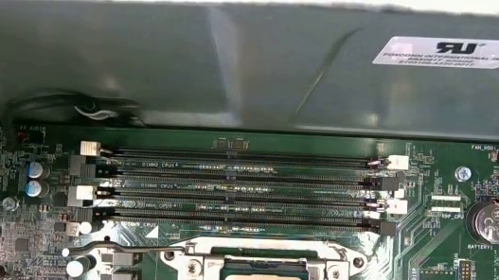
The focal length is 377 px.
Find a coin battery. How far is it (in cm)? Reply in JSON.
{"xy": [494, 223], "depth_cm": 18.3}
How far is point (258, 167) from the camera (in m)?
0.187
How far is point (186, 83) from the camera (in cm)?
12.8
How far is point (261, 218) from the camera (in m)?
0.186
